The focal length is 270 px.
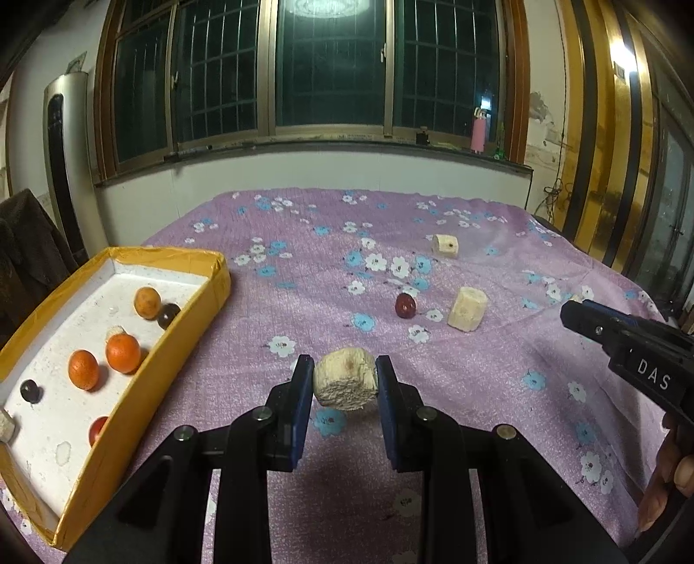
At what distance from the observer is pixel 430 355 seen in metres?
0.198

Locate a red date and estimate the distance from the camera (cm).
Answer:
(405, 305), 23.1 cm

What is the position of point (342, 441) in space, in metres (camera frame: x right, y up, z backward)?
(-0.001, -0.088, -0.141)

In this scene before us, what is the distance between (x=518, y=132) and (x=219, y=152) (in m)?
1.485

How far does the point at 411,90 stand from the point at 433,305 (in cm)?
134.6

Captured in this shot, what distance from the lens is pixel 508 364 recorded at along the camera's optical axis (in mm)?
187

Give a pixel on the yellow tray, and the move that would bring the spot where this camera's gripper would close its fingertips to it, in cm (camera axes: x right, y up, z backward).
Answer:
(186, 321), offset (-12.1, 1.3, -4.8)

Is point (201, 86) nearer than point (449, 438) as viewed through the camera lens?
No

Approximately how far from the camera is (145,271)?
0.273 meters

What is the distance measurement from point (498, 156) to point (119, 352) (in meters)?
1.449

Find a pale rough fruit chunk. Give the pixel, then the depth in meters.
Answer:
(344, 384), 0.104 meters

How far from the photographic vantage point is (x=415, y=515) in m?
0.101

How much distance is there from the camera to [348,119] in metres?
1.131

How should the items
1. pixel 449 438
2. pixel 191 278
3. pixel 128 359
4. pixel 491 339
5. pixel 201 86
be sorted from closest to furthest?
1. pixel 449 438
2. pixel 128 359
3. pixel 491 339
4. pixel 191 278
5. pixel 201 86

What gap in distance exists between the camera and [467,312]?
212mm

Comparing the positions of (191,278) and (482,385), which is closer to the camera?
(482,385)

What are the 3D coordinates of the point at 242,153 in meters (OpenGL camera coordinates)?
(-0.496, 0.682, -1.111)

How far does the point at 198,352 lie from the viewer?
0.195m

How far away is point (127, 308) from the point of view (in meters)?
0.226

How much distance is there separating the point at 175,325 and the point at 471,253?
1.196 feet

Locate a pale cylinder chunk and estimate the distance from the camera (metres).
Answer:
[466, 309], 0.212 metres

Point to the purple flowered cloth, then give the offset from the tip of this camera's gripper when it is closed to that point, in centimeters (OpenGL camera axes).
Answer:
(477,243), offset (20.5, 11.1, -24.1)
